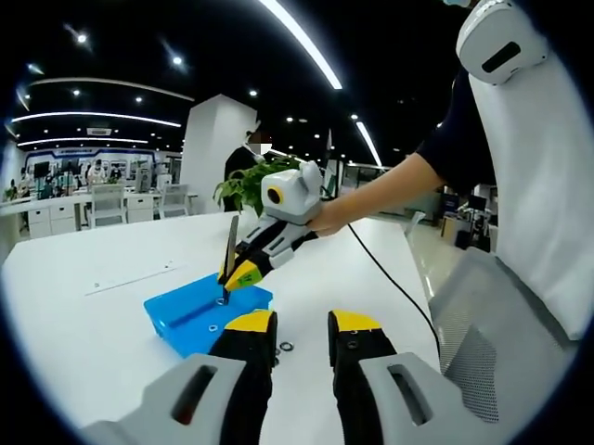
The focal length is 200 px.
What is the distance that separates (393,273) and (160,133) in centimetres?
623.5

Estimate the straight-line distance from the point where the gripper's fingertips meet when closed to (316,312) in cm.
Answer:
23.8

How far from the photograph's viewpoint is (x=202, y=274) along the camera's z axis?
403 mm

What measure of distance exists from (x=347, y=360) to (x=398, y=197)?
0.953ft

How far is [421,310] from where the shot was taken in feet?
1.09

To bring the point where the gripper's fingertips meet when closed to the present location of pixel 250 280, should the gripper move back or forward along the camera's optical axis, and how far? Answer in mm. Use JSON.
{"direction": "forward", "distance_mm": 111}

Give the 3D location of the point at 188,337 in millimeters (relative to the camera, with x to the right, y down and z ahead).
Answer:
(-158, 162, 208)

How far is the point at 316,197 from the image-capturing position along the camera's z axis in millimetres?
268

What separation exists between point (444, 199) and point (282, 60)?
5668 mm

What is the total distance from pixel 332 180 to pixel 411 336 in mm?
1968

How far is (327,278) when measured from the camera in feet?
1.57

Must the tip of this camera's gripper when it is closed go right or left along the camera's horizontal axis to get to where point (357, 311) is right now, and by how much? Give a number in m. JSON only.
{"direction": "right", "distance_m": 0.105}

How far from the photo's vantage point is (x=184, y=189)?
8.294ft

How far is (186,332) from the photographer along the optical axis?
21.7 cm

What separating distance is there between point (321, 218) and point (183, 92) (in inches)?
163.69

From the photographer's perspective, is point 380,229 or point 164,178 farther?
point 164,178

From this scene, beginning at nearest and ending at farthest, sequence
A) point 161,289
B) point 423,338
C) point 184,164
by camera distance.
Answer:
point 423,338 < point 161,289 < point 184,164

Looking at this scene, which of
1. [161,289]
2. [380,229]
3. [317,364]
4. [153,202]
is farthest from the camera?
[153,202]

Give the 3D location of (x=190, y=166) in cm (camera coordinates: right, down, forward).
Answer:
(-205.1, -105.3, 311.9)

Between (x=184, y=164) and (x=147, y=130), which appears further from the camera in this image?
(x=147, y=130)

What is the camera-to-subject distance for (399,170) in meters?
0.29

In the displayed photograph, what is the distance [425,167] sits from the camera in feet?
0.89

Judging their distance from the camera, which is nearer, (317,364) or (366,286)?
(317,364)

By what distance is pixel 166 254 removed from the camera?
46.9cm

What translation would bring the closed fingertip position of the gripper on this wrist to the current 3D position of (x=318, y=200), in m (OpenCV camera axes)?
(0.021, -0.090, 0.161)

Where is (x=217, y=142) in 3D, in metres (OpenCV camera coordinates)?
(-1.429, -1.383, 2.935)

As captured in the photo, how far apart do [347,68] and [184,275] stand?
3.30 metres
